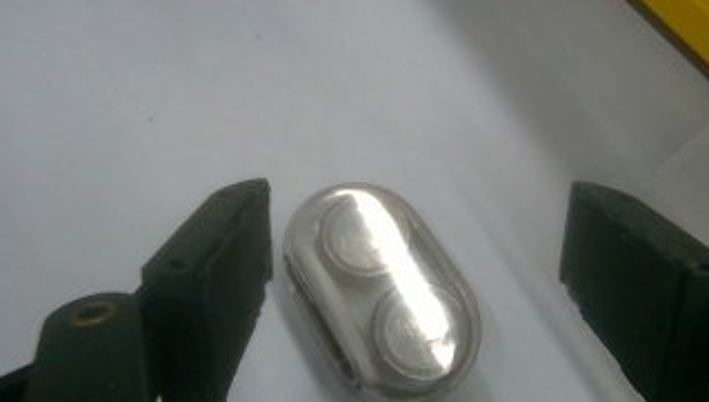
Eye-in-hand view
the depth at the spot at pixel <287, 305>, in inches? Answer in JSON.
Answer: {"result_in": 5.6}
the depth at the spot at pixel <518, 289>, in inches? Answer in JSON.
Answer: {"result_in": 5.9}
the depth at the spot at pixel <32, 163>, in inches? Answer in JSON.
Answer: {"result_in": 6.3}
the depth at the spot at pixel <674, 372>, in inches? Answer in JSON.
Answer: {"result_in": 2.4}
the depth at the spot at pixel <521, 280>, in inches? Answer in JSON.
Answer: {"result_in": 5.9}
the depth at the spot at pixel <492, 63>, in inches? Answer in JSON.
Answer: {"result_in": 7.6}
